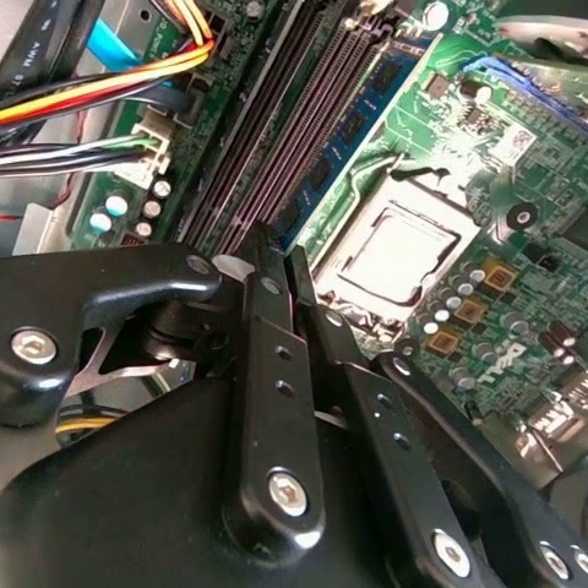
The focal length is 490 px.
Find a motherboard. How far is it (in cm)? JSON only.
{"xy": [439, 153], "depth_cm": 17.8}
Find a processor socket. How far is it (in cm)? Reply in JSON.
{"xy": [409, 233], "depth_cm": 18.9}
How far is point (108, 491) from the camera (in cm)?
6.2
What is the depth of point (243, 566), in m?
0.06
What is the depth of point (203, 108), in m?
0.16
